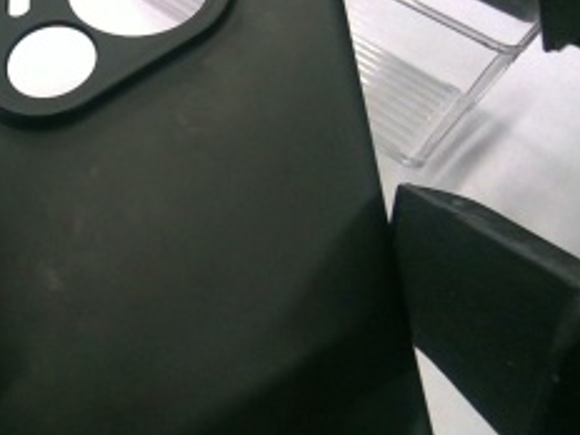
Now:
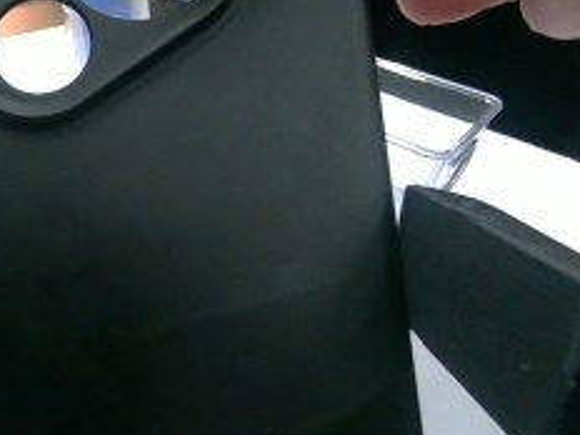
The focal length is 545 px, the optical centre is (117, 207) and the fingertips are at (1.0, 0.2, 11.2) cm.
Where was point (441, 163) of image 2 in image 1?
[502, 58]
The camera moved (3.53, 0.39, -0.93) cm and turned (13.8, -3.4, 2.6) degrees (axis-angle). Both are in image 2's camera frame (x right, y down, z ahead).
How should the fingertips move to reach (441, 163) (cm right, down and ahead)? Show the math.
In image 1: (502, 58)
Lens distortion: small
With the camera's turn undone = (502, 58) rotated by (-13.8, 3.4, -2.6) degrees = (531, 171)
Parallax in x = 531 - 441 = 90 px
Pixels from centre = 531 - 117 = 414 px
Depth = (focal length × move right - pixels from centre × move ahead) / parallax = (545 × 3.53 - 414 × (-0.93)) / 90 = (1923.85 - (-385.02)) / 90 = 2308.87 / 90 = 25.7 cm
Right of the camera = (x - centre x) × depth / focal length = (441 - 117) × 25.7 / 545 = 15.3 cm
Down from the camera = (y - centre y) × depth / focal length = (163 - 207) × 25.7 / 545 = -2.1 cm
Offset = (right, down, depth) - fingertips = (15.3, -2.1, 25.7) - (1.0, 0.2, 11.2) = (14.3, -2.3, 14.5) cm
Would the fingertips close on that exact spot? no
